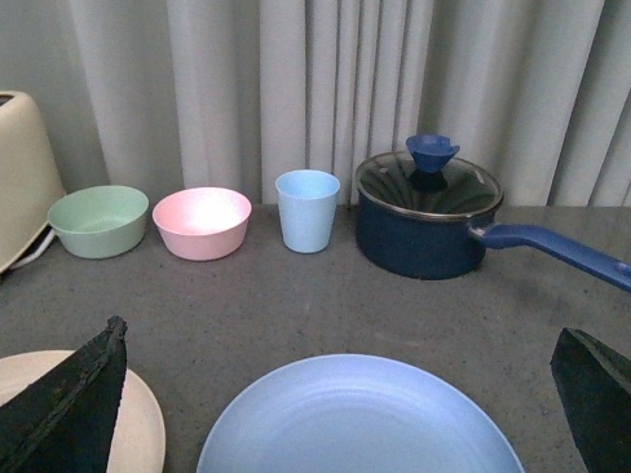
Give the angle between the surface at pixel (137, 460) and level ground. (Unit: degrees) 28
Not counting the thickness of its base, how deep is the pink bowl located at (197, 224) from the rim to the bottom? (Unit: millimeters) 37
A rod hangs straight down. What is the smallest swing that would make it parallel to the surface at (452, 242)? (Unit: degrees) 5
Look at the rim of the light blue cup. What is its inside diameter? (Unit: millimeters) 71
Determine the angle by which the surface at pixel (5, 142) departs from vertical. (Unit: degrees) 5
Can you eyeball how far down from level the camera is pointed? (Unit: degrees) 32
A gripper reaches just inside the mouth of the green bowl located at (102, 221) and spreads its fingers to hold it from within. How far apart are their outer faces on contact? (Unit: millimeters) 106
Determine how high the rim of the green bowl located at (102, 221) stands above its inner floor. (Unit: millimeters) 35
